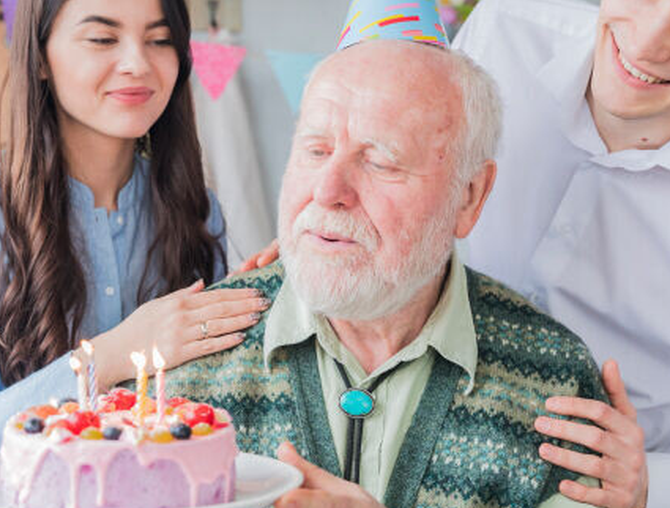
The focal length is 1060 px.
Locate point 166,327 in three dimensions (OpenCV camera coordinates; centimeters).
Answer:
(-23, 10, 149)

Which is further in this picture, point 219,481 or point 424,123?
point 424,123

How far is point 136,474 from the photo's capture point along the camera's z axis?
996mm

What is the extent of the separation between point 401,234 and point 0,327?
74 cm

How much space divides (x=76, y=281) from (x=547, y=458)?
2.88ft

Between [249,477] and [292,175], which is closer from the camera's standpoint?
[249,477]

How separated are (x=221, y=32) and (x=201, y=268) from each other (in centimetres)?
118

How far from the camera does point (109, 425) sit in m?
1.05

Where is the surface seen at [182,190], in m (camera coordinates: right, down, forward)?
(-0.29, -0.12, 2.03)

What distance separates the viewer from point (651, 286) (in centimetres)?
167

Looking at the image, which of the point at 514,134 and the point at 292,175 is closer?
the point at 292,175

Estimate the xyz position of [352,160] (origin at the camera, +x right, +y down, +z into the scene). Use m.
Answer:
(0.02, -0.12, 1.36)

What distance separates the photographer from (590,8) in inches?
71.7

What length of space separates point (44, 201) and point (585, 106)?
910 millimetres

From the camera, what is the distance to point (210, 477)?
1.01 metres

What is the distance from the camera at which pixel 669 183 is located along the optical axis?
1.65m

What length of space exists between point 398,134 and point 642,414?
27.1 inches

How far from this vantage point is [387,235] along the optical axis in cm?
136

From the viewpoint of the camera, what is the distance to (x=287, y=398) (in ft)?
4.58

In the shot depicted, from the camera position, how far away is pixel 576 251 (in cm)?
169

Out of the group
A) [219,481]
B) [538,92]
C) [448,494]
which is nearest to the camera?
[219,481]

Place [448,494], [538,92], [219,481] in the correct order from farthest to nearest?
[538,92]
[448,494]
[219,481]

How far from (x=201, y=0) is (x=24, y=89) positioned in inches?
50.0
